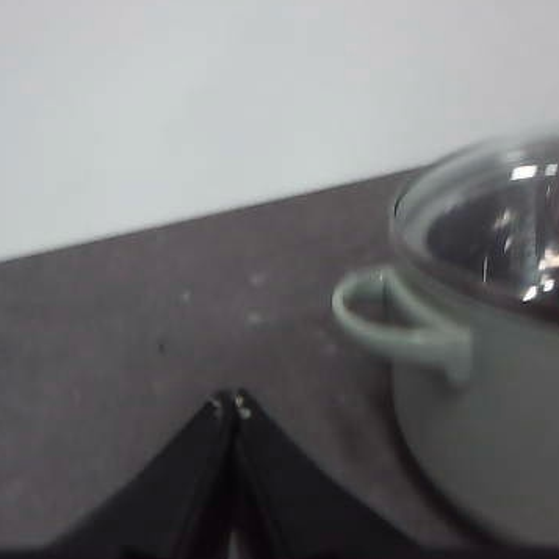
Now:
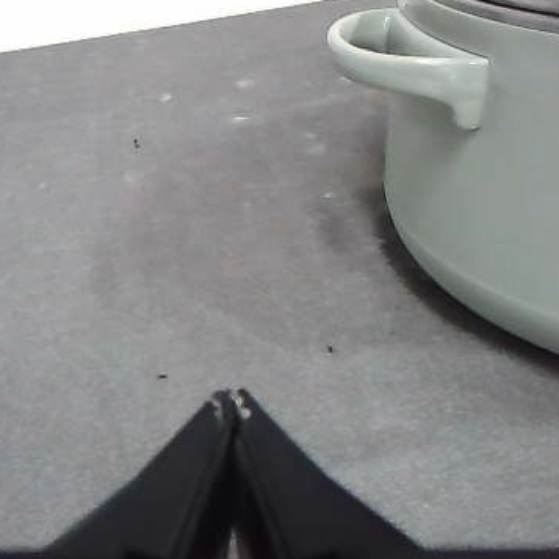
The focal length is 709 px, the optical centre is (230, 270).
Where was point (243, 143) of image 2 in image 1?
[260, 345]
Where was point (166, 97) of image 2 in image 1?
[186, 296]
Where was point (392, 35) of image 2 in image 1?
[387, 294]
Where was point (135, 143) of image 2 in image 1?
[160, 347]
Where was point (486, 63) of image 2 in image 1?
[469, 336]
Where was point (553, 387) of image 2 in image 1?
out of view
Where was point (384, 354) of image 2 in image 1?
out of view
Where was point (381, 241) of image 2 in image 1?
[395, 451]
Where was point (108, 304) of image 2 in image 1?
hidden
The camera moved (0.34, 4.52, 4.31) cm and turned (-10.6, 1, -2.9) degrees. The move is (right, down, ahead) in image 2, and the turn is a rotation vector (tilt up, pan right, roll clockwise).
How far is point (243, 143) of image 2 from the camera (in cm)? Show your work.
In image 1: (260, 345)
Lens distortion: small
Corrected for the turn = (260, 345) rotated by (10.6, -1, 2.9) degrees = (247, 215)
Disparity in y = 215 − 143 = 72 px
Pixels from centre = 215 − 270 = -55 px
Depth = (focal length × move down − pixels from centre × move ahead) ÷ disparity = (709 × 4.52 − (-55) × 4.31) ÷ 72 = (3204.68 − (-237.05)) ÷ 72 = 3441.73 ÷ 72 = 47.8 cm
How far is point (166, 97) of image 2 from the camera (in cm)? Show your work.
In image 1: (186, 296)
Lens distortion: small
Corrected for the turn = (186, 296) rotated by (10.6, -1, 2.9) degrees = (175, 161)
Disparity in y = 161 − 97 = 64 px
Pixels from centre = 161 − 270 = -109 px
Depth = (focal length × move down − pixels from centre × move ahead) ÷ disparity = (709 × 4.52 − (-109) × 4.31) ÷ 64 = (3204.68 − (-469.79)) ÷ 64 = 3674.47 ÷ 64 = 57.4 cm
